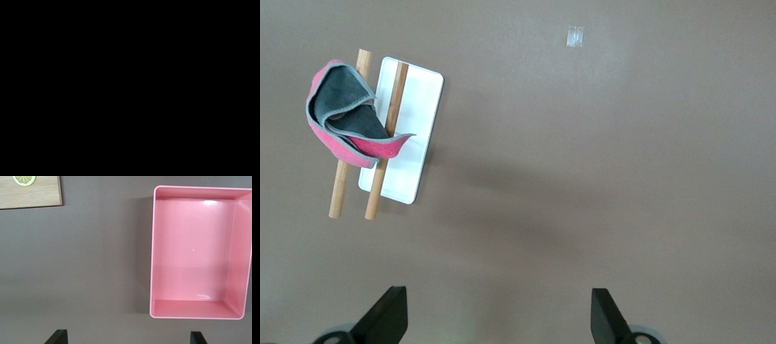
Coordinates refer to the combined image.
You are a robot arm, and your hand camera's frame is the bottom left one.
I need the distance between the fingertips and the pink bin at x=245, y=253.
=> 44.6 centimeters.
